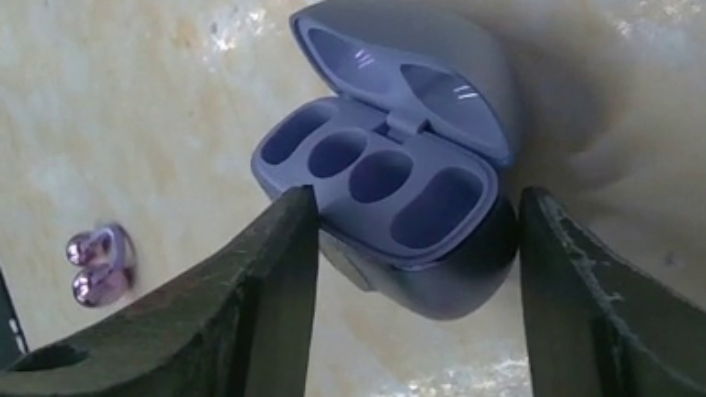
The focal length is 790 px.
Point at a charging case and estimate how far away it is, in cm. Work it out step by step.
Location: (399, 147)
Opposite edges: (360, 286), (439, 10)
Size in pixels = √((439 - 360)² + (286 - 10)²) = 287 px
Real size ≈ 5.4 cm
Distance = focal length × real size / size in pixels = 790 × 5.4 / 287 = 14.9 cm
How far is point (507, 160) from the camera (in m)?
0.139
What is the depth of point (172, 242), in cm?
25.7
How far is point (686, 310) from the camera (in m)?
0.092
